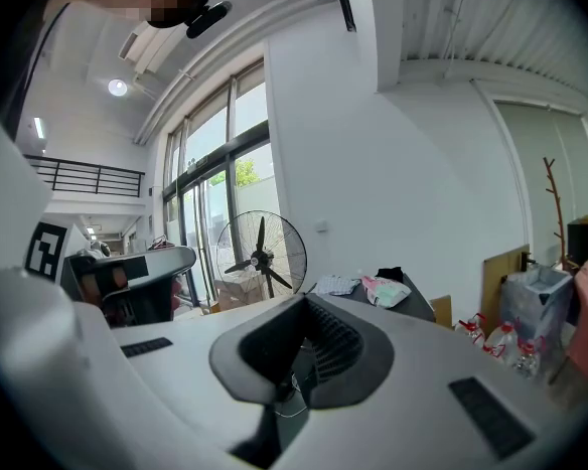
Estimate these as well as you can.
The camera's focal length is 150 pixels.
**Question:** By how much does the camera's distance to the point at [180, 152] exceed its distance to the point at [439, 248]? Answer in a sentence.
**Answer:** The point at [180, 152] sits 2.15 metres further back.

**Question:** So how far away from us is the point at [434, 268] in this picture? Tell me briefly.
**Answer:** 1.07 metres, roughly.

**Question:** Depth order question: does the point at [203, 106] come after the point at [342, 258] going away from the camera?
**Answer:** yep

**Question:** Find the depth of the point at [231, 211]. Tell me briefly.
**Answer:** Estimated at 2.41 metres.

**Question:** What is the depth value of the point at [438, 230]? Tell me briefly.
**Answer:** Estimated at 1.04 metres.

